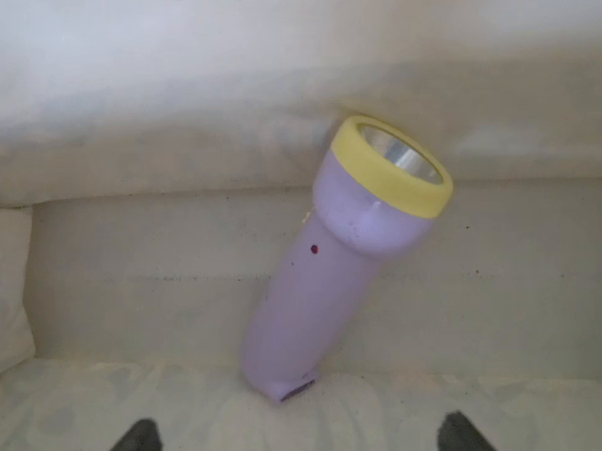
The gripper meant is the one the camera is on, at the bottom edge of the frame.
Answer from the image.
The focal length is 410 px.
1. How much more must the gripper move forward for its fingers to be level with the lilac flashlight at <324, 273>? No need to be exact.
Around 68 millimeters.
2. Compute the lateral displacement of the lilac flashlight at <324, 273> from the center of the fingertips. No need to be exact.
9 millimeters right.
